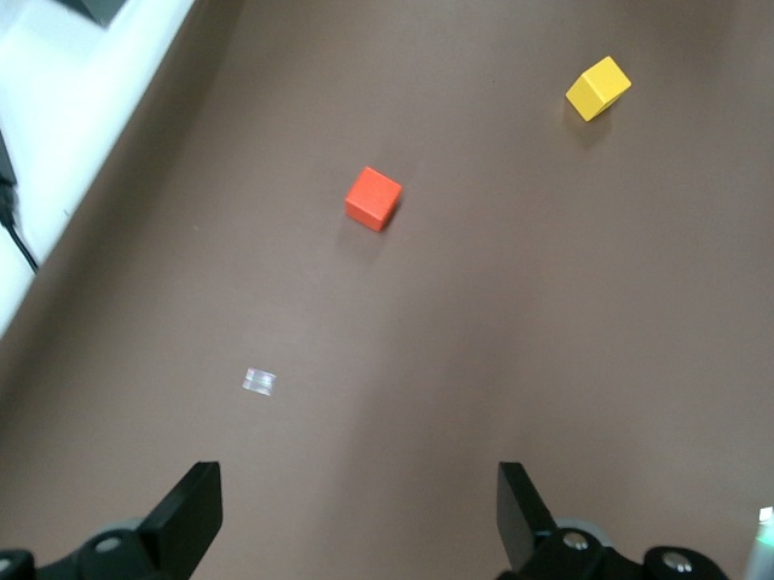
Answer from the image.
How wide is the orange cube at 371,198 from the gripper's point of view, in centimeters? 5.5
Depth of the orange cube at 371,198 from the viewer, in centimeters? 53.3
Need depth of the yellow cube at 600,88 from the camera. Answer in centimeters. 58.9
